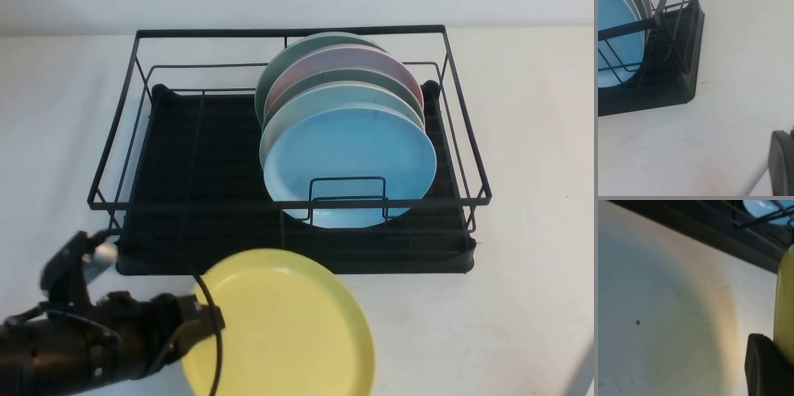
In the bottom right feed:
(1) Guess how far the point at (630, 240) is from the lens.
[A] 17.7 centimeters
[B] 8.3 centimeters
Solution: A
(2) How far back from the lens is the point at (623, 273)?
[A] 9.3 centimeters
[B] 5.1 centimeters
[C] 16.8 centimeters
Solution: C
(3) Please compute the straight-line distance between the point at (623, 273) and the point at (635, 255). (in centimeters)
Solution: 1.8 centimeters.
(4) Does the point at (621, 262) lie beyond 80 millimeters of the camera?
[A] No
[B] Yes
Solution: B
